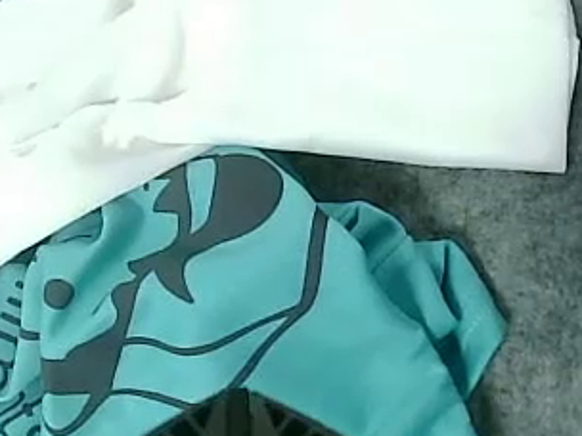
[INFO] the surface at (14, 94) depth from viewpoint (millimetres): 297
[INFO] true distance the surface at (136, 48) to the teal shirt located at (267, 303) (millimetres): 98
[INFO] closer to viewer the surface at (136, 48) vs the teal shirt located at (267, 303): teal shirt located at (267, 303)
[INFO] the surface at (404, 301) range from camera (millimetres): 256
